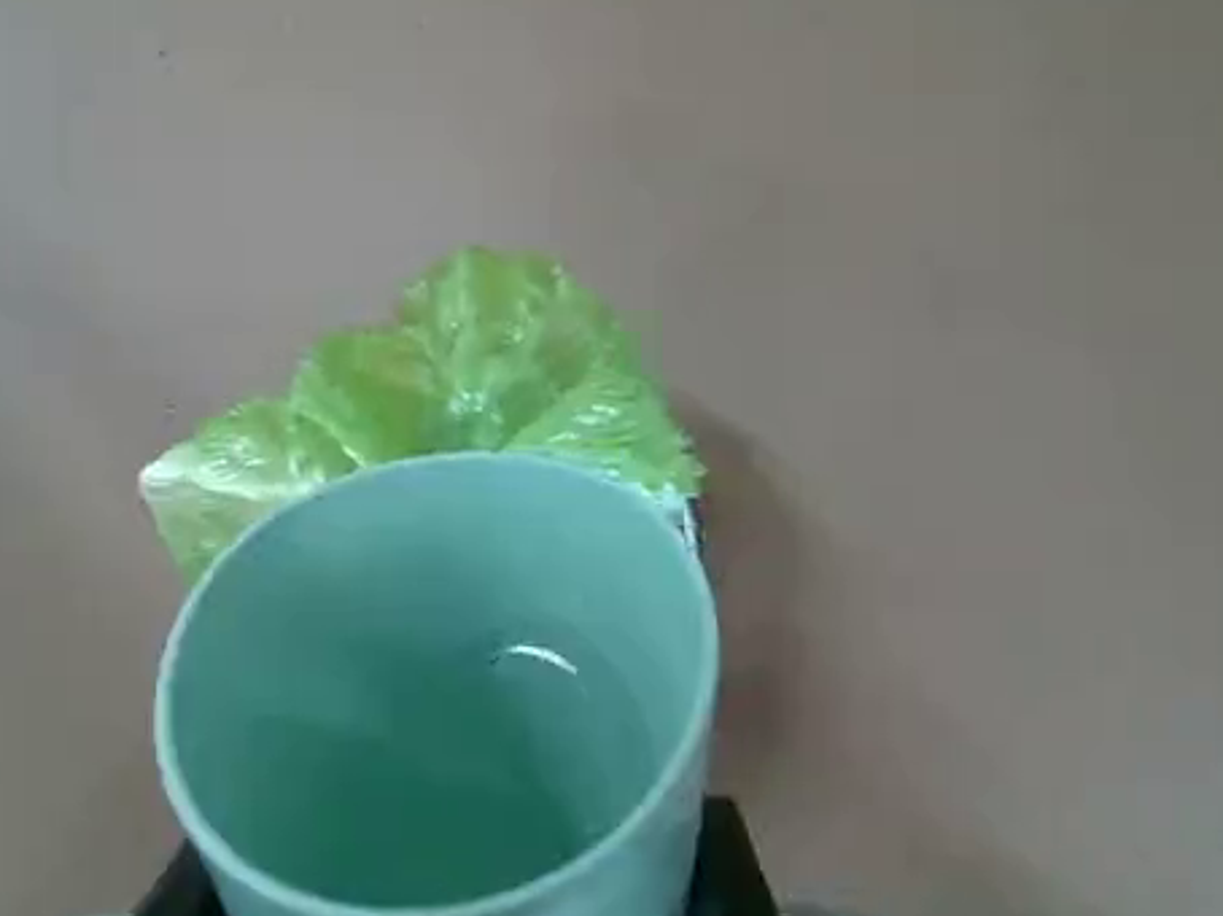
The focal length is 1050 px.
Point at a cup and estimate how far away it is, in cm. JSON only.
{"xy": [435, 688], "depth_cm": 16.9}
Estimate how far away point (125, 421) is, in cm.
41.6
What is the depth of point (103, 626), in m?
0.393
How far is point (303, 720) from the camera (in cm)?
15.5
